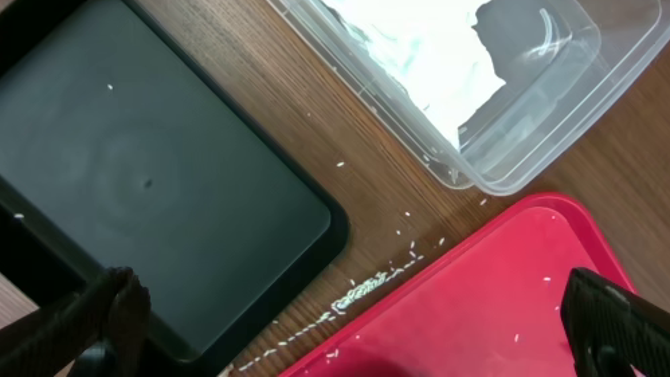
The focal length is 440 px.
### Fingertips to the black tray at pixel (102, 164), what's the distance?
29.1 cm.

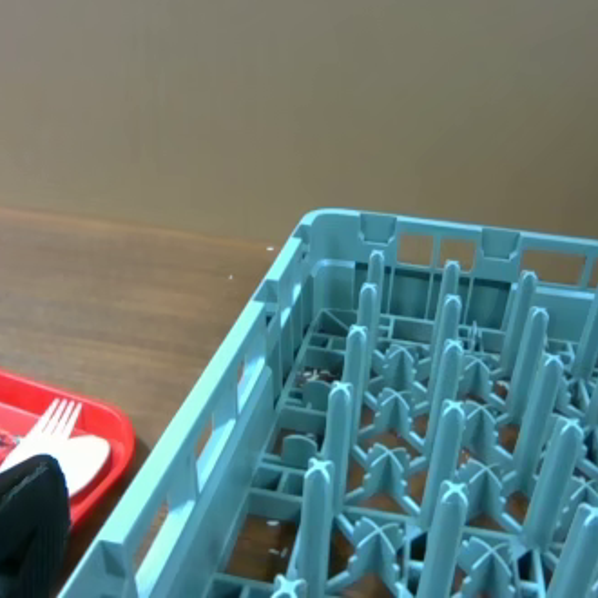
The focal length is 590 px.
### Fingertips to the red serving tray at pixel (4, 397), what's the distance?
36.3 cm.

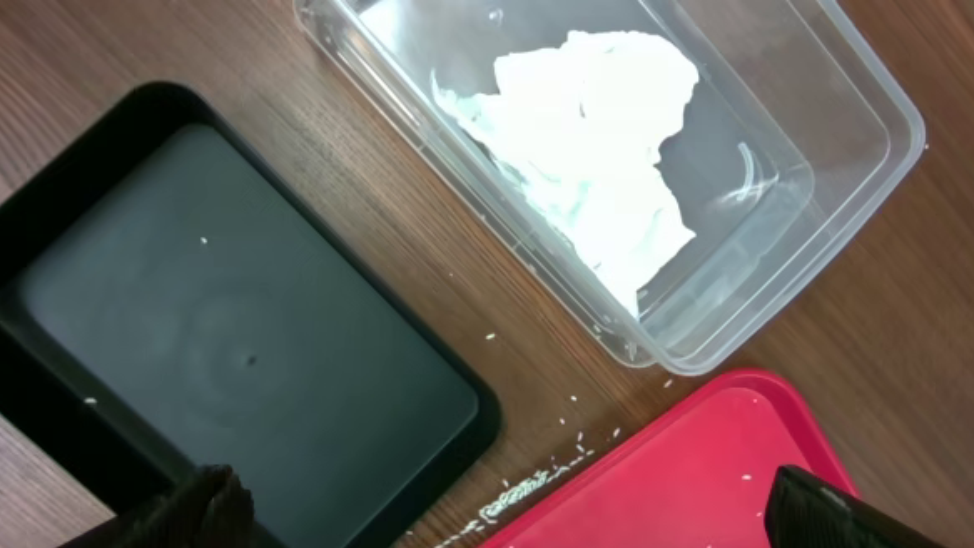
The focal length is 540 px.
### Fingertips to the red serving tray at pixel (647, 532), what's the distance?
30.8 cm.

